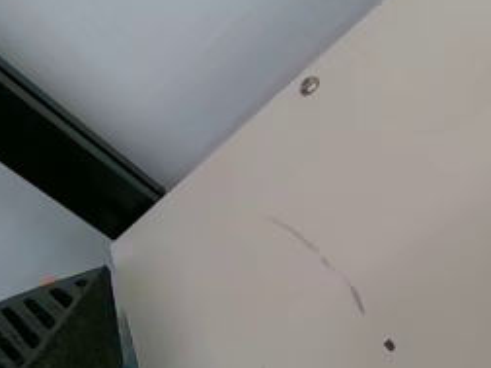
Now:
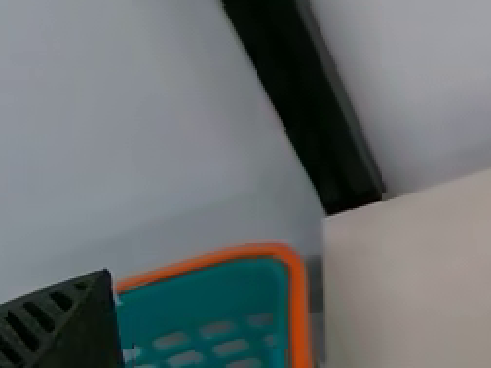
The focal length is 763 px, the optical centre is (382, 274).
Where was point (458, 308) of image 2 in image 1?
[239, 263]
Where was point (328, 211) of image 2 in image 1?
[112, 237]
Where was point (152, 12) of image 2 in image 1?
out of view
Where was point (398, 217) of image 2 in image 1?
[171, 210]
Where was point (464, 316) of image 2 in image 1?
[245, 267]
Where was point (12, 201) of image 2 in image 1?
out of view
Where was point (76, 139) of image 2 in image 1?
out of view
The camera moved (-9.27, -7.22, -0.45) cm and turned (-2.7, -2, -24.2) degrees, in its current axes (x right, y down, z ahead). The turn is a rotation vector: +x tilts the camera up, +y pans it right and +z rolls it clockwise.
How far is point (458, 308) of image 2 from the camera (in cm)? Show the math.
Same point in image 1: (239, 263)
Lens distortion: small
Without the rotation = (239, 263) rotated by (2.7, 2, 24.2) degrees = (290, 176)
Disparity in x = 290 − 458 = -168 px
Pixels from centre = 290 − 382 = -92 px
Depth = (focal length × move right − pixels from centre × move ahead) ÷ disparity = (763 × (-9.27) − (-92) × (-0.45)) ÷ (-168) = (-7073.01 − 41.4) ÷ (-168) = -7114.41 ÷ (-168) = 42.3 cm
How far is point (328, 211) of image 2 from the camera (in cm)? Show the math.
Same point in image 1: (112, 237)
Lens distortion: small
Without the rotation = (112, 237) rotated by (2.7, 2, 24.2) degrees = (185, 101)
Disparity in x = 185 − 328 = -143 px
Pixels from centre = 185 − 382 = -197 px
Depth = (focal length × move right − pixels from centre × move ahead) ÷ disparity = (763 × (-9.27) − (-197) × (-0.45)) ÷ (-143) = (-7073.01 − 88.65) ÷ (-143) = -7161.66 ÷ (-143) = 50.1 cm
